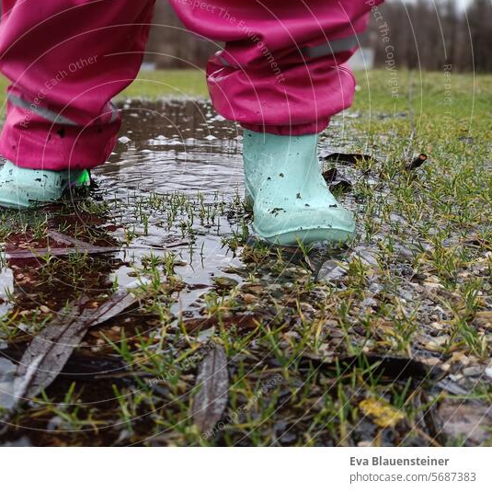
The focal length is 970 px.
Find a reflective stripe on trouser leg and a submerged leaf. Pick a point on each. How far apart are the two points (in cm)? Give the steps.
Reflective stripe on trouser leg: at (56, 115), depth ≈ 106.4 cm
Submerged leaf: at (62, 343), depth ≈ 75.4 cm
Offset across the image ≈ 20.4 cm
Depth offset = 106.4 - 75.4 = 31.0 cm
Total distance = √(offset across the image² + depth offset²) = √(20.4² + 31.0²) = 37.1 cm
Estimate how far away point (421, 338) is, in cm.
75.7
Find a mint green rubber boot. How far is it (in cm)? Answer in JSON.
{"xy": [291, 191], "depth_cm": 94.4}
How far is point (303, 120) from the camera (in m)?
0.937
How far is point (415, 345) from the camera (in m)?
0.749
